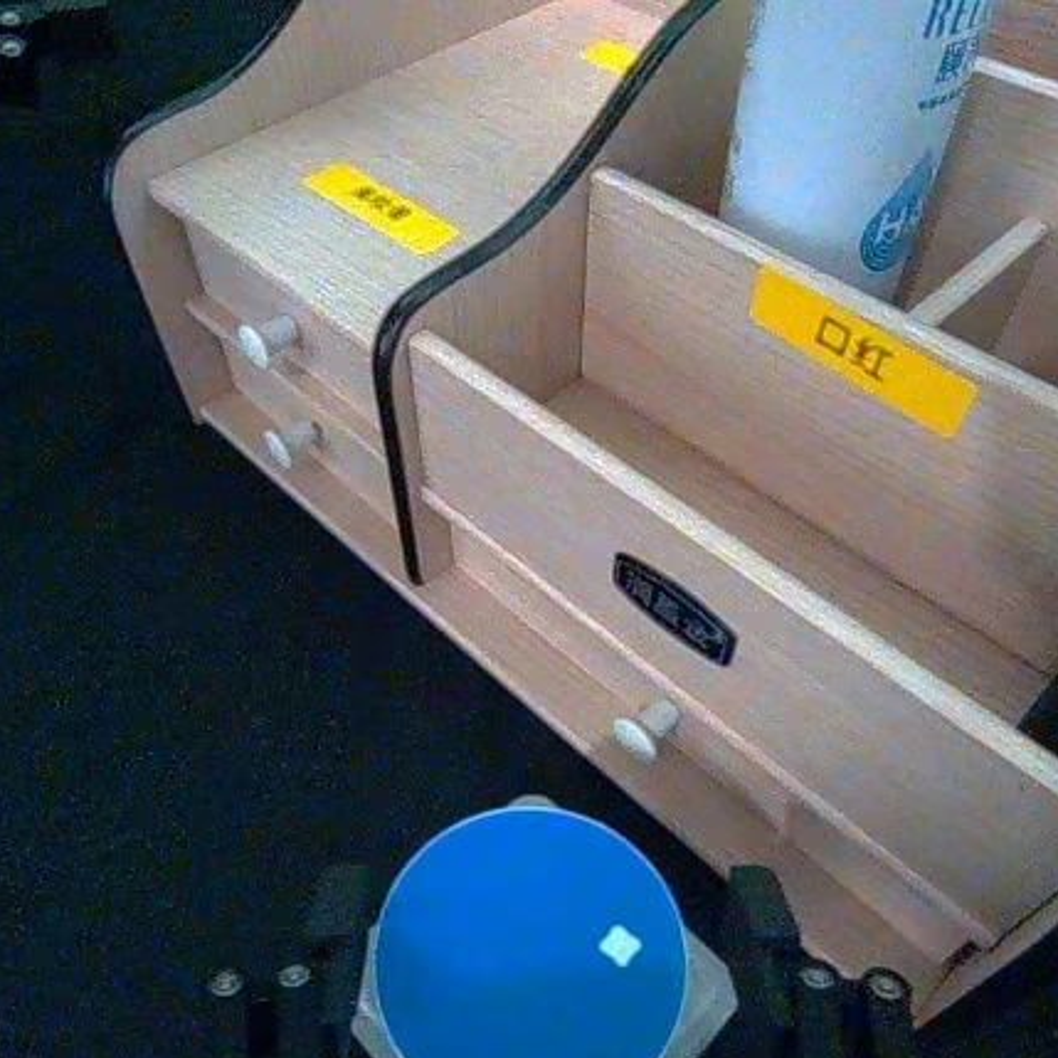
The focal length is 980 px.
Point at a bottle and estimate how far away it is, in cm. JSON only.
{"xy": [857, 85], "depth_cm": 18.0}
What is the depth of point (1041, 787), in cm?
14.2
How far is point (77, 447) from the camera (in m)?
0.318
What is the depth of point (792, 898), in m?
0.218
